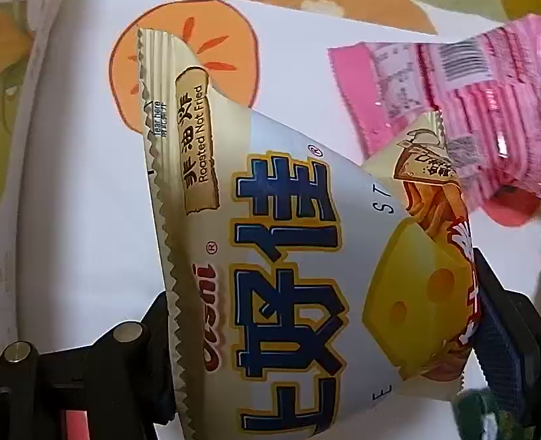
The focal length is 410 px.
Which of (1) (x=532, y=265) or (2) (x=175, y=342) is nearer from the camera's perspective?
(2) (x=175, y=342)

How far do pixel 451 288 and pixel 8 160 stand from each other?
17.4 centimetres

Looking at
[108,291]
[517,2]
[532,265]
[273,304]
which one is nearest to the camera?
[273,304]

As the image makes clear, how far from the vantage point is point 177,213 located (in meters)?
0.079

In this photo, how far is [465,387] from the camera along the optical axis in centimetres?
19.0

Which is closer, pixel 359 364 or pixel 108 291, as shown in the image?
pixel 359 364

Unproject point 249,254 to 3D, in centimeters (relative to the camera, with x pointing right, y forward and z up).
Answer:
(-0.4, 7.5, -0.6)

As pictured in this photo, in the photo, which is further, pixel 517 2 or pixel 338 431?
pixel 517 2

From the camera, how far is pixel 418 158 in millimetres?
112

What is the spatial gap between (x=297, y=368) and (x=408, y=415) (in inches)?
5.83

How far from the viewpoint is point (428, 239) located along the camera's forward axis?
0.083m

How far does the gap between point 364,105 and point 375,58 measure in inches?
1.10

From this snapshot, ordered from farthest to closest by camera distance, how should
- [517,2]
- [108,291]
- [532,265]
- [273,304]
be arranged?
1. [517,2]
2. [532,265]
3. [108,291]
4. [273,304]

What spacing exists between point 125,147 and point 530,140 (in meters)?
0.190

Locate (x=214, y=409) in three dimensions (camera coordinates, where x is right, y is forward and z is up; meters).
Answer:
(-0.012, 0.073, -0.037)

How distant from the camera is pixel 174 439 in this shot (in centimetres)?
17.2

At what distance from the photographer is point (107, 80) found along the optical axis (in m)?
0.191

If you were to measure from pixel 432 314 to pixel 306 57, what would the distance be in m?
0.168

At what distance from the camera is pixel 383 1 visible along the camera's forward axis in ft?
1.418

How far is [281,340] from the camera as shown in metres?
0.074

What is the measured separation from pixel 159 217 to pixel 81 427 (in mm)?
154

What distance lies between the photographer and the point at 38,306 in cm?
17.3

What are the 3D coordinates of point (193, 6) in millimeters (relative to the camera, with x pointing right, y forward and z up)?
(-48, 204, 116)
